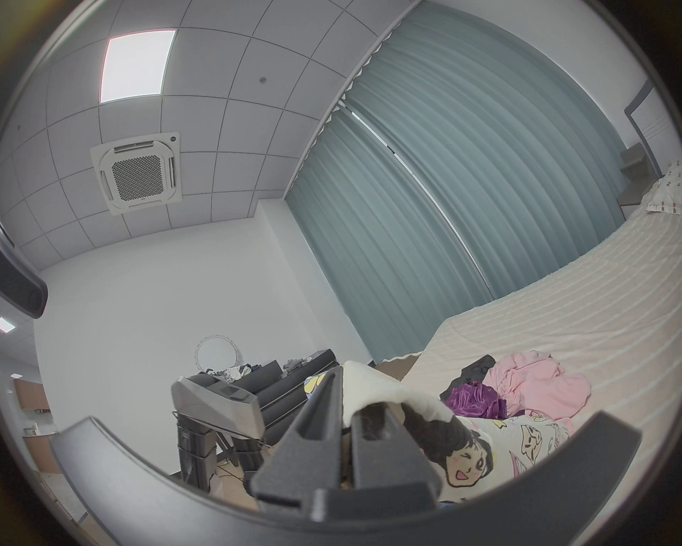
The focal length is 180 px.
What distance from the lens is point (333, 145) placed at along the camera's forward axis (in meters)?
1.87

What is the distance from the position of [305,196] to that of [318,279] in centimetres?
117.8

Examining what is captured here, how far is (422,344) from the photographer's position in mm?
1736

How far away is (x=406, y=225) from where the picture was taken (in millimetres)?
1564

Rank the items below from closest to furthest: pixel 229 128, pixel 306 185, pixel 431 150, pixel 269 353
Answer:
pixel 431 150 → pixel 229 128 → pixel 269 353 → pixel 306 185

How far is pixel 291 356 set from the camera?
85.33 inches

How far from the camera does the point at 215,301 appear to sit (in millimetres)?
1982

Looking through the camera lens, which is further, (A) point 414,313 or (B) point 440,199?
(A) point 414,313

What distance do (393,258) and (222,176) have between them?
7.243 feet

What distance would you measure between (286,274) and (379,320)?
1336mm

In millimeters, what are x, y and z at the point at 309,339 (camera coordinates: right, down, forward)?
(-420, 898, 2409)

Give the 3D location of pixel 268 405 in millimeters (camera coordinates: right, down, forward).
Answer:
(-710, 1299, 1499)

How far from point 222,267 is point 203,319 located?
743 millimetres

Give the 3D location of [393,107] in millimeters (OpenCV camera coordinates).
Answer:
(483, -1504, 1282)

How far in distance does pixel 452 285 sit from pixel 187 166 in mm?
2875

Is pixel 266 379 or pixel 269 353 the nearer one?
pixel 266 379

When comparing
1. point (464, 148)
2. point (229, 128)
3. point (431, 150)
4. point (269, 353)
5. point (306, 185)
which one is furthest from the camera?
point (306, 185)

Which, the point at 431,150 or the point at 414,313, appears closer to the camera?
the point at 431,150

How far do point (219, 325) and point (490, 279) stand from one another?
107.77 inches

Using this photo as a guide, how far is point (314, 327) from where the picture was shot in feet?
7.38

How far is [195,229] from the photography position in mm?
2192

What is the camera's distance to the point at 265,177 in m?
2.24

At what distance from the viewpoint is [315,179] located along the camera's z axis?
223.0 centimetres
